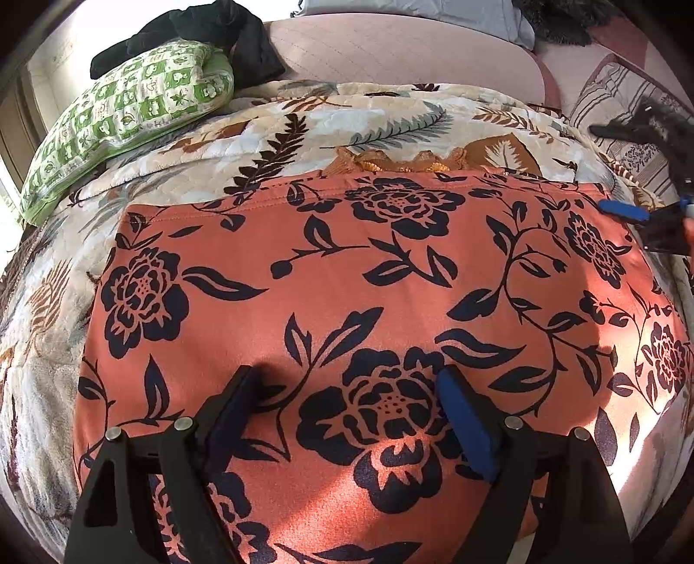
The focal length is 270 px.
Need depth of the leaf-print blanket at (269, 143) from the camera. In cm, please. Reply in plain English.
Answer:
Roughly 25.6 centimeters from the viewpoint.
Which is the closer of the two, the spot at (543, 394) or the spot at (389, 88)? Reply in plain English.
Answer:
The spot at (543, 394) is the nearer one.
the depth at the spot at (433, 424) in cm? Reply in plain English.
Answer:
It's 8.8 centimeters away.
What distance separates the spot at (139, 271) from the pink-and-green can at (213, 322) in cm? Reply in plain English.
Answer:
No pink-and-green can in view, so I can't say.
